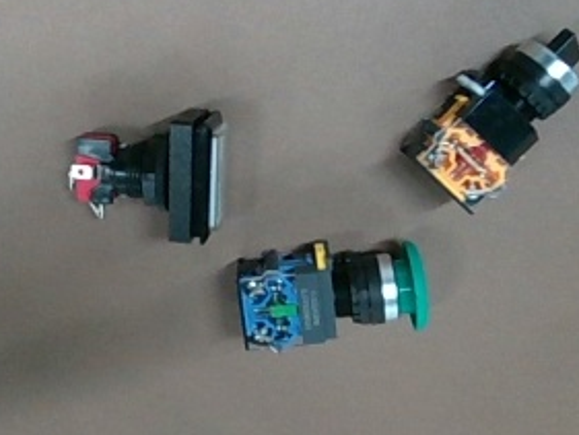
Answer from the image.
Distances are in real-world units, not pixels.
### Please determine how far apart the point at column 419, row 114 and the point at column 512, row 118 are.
about 1.6 inches

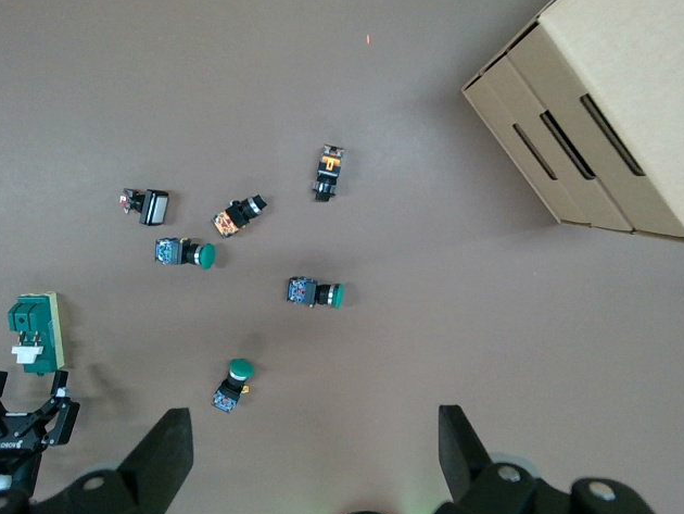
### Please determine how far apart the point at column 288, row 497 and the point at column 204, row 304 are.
about 13.8 inches

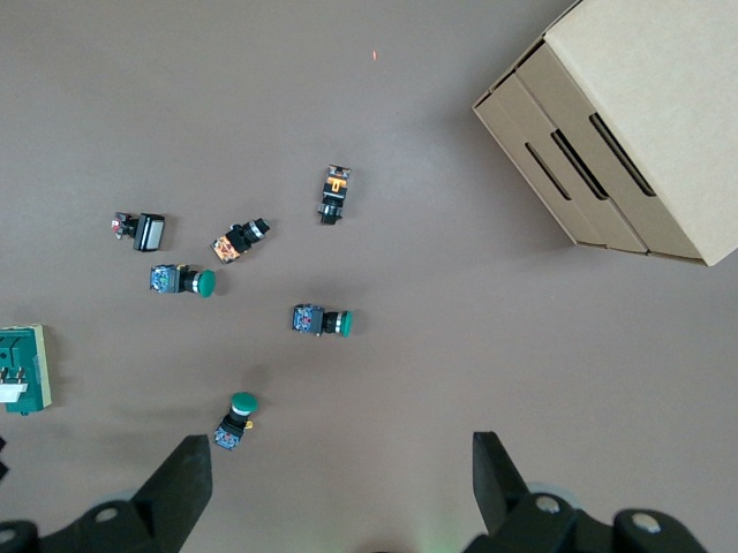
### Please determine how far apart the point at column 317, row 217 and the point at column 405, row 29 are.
about 10.7 inches

